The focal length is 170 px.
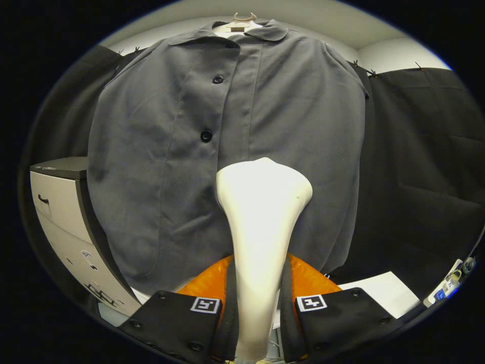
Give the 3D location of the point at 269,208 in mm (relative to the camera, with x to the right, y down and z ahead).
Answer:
(22, 25, 135)

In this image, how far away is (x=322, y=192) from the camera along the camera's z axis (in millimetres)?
208

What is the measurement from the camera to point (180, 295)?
6.5 centimetres

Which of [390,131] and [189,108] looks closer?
[189,108]

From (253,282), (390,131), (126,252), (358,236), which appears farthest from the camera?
(358,236)

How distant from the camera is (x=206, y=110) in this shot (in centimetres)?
21.0

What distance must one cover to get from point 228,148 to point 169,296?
0.202 meters

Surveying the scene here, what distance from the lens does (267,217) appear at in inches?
5.14

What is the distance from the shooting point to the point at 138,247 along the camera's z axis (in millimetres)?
190

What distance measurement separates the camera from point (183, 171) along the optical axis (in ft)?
0.731

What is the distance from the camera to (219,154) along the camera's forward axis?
0.222 metres

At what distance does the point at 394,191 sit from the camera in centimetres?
76.1

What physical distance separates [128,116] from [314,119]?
0.303 metres

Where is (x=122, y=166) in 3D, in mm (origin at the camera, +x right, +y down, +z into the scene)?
(-194, -30, 213)

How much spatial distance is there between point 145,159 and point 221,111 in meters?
0.141

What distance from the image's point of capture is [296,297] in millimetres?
62

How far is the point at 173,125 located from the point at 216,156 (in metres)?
0.089

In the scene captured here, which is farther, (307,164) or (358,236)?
(358,236)

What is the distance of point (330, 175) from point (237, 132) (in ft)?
0.468

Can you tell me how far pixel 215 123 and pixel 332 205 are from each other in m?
0.208

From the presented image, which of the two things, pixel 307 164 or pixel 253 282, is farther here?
pixel 307 164

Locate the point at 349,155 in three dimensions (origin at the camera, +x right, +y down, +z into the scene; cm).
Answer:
(14.3, -4.3, 18.7)

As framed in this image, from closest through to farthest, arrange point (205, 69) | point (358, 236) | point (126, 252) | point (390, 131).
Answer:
1. point (126, 252)
2. point (205, 69)
3. point (390, 131)
4. point (358, 236)
